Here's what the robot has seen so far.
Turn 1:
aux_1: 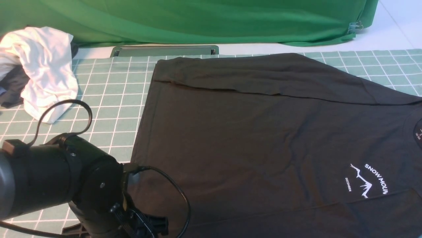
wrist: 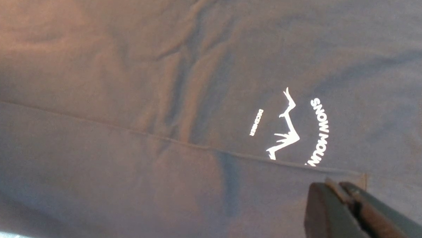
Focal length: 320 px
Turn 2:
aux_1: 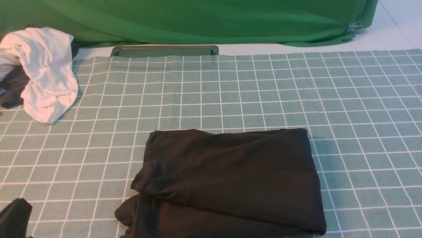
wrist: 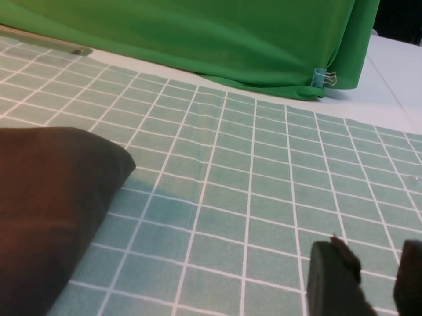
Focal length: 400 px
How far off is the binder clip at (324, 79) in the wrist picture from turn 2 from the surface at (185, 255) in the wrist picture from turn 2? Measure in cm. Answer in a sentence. I'd say 41.0 cm.
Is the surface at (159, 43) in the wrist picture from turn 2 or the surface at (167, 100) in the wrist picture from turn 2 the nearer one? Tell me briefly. the surface at (167, 100) in the wrist picture from turn 2
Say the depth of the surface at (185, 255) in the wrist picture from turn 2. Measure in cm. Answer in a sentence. The camera is 31.4 cm from the surface at (185, 255) in the wrist picture from turn 2.
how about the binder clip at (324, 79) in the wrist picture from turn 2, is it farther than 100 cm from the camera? no
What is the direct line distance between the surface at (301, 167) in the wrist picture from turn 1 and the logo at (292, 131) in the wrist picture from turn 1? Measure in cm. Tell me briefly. Approximately 3.5 cm.
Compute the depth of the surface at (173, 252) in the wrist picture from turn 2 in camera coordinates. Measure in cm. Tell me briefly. Somewhere near 31.4 cm.
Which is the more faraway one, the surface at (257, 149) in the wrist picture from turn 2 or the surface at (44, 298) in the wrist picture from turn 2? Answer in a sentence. The surface at (257, 149) in the wrist picture from turn 2 is further away.
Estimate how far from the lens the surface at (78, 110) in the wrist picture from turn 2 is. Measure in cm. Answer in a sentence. It's about 45.6 cm away.
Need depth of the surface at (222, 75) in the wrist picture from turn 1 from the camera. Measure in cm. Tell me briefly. Roughly 33.1 cm.
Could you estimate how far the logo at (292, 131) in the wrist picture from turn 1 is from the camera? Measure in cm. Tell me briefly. Somewhere near 31.3 cm.
